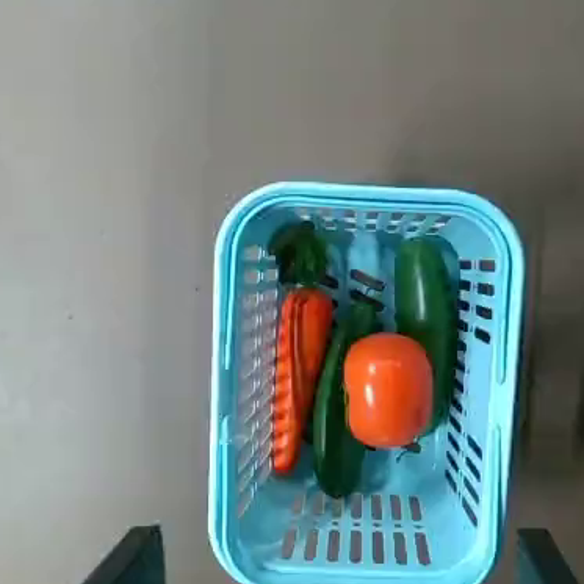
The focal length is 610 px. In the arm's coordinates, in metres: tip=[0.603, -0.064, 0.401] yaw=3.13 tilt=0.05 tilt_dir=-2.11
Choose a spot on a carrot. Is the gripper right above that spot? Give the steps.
Carrot: at (299, 364)
Going straight down, the gripper lands at: (358, 364)
Error right in the image ≈ -0.050 m
Error up in the image ≈ -0.007 m
Image right, in the arm's axes = (cos(yaw), sin(yaw)) = (cos(3.13), sin(3.13)) = (-1.000, 0.012)
Image up, in the arm's axes = (-sin(yaw), cos(yaw)) = (-0.012, -1.000)
Move = error right · image right + error up · image up = -0.050 · (-1.000, 0.012) + (-0.007) · (-0.012, -1.000) = (0.050, 0.006) m
New position = tip + move = (0.603, -0.064) + (0.050, 0.006) = (0.653, -0.058) m
Length of the move = √(0.050² + 0.006²) = 0.050 m
Lined up (within 0.02 m)? 0.050 ≥ 0.02, so no
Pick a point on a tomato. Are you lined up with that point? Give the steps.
Tomato: at (387, 387)
Going straight down, the gripper lands at: (358, 364)
Error right in the image ≈ 0.021 m
Error up in the image ≈ -0.016 m
Image right, in the arm's axes = (cos(yaw), sin(yaw)) = (cos(3.13), sin(3.13)) = (-1.000, 0.012)
Image up, in the arm's axes = (-sin(yaw), cos(yaw)) = (-0.012, -1.000)
Move = error right · image right + error up · image up = 0.021 · (-1.000, 0.012) + (-0.016) · (-0.012, -1.000) = (-0.021, 0.016) m
New position = tip + move = (0.603, -0.064) + (-0.021, 0.016) = (0.582, -0.048) m
Length of the move = √((-0.021)² + 0.016²) = 0.026 m
Lined up (within 0.02 m)? 0.026 ≥ 0.02, so no
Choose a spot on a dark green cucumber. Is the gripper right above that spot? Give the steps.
Dark green cucumber: at (425, 301)
Going straight down, the gripper lands at: (358, 364)
Error right in the image ≈ 0.054 m
Error up in the image ≈ 0.045 m
Image right, in the arm's axes = (cos(yaw), sin(yaw)) = (cos(3.13), sin(3.13)) = (-1.000, 0.012)
Image up, in the arm's axes = (-sin(yaw), cos(yaw)) = (-0.012, -1.000)
Move = error right · image right + error up · image up = 0.054 · (-1.000, 0.012) + 0.045 · (-0.012, -1.000) = (-0.055, -0.044) m
New position = tip + move = (0.603, -0.064) + (-0.055, -0.044) = (0.548, -0.108) m
Length of the move = √((-0.055)² + (-0.044)²) = 0.070 m
Lined up (within 0.02 m)? 0.070 ≥ 0.02, so no
